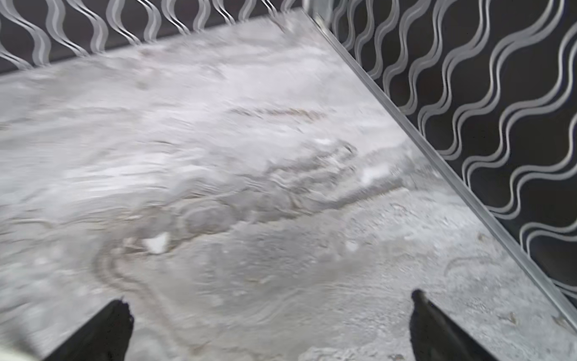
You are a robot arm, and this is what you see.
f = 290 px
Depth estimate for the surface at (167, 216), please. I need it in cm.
About 27.6 centimetres.
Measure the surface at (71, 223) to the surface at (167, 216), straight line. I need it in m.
About 0.089 metres.
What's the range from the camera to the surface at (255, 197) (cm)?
About 29.4 centimetres.
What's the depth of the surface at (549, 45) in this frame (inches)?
About 8.3 inches.
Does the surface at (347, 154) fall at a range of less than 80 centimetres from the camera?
Yes.
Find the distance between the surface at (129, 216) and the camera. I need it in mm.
About 273 millimetres.
